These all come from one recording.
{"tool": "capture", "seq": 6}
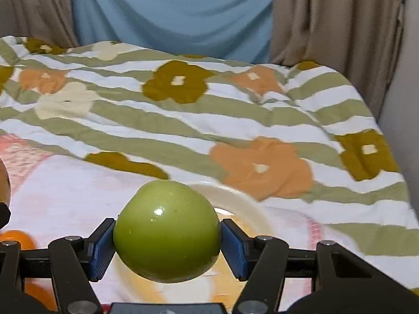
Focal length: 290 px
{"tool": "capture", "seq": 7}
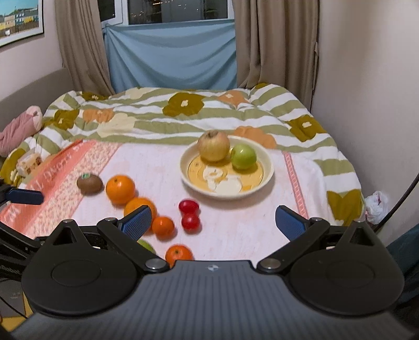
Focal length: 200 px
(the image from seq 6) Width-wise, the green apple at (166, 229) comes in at 4.7 centimeters.
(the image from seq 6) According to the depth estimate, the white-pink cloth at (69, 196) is 41.8 centimeters from the camera.
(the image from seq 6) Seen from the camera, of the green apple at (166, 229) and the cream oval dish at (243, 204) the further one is the cream oval dish.
